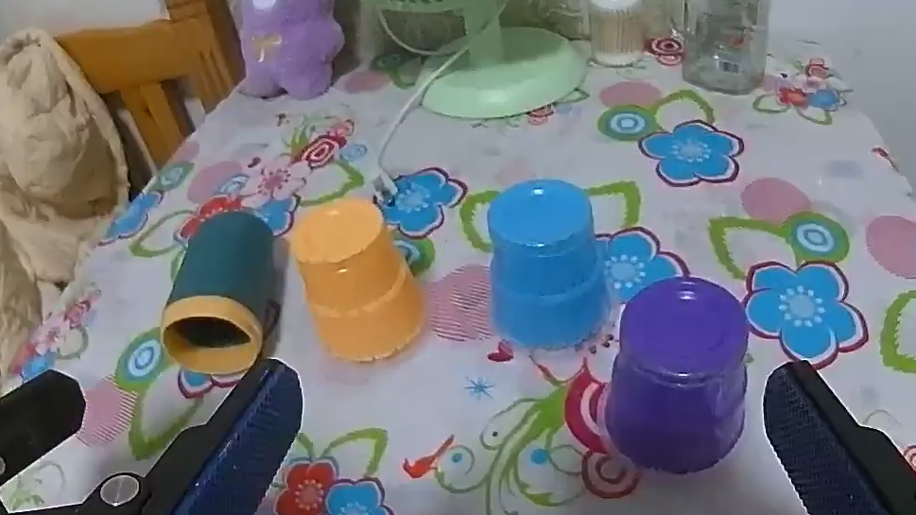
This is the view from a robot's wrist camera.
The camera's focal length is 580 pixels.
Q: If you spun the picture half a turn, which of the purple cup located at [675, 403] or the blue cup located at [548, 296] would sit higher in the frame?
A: The purple cup.
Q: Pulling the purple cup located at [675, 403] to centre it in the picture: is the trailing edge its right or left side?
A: Right.
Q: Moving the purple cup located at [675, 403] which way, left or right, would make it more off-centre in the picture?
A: Right.
